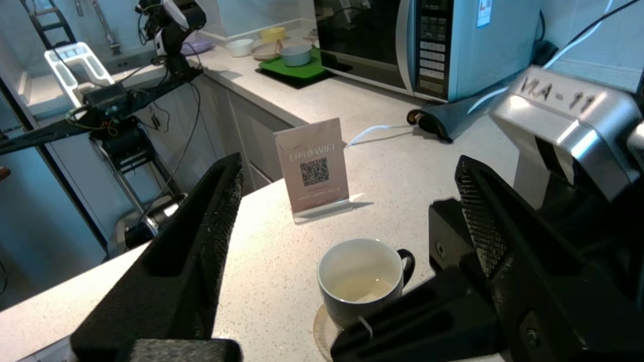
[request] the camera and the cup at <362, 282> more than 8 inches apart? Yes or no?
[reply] yes
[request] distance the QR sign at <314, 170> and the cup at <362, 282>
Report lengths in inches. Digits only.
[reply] 8.7
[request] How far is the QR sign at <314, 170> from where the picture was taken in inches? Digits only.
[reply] 22.6
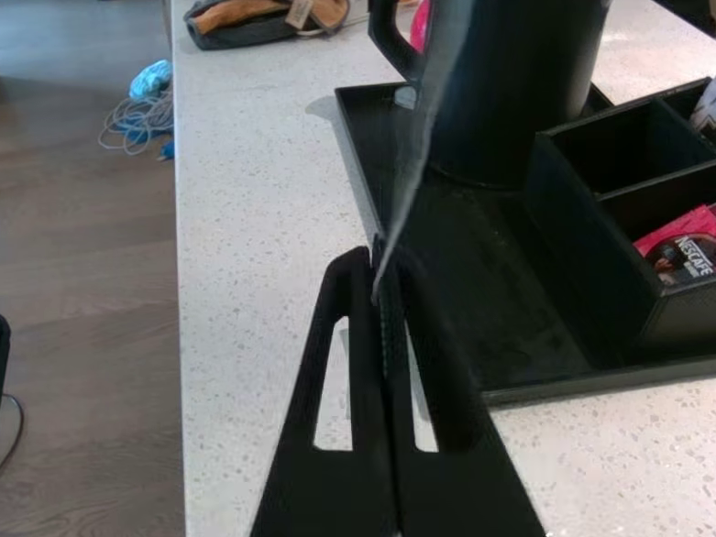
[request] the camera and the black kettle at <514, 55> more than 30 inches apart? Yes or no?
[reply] no
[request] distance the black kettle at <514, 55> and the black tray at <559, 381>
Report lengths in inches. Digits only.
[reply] 9.0
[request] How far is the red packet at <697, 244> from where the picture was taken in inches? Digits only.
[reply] 14.4
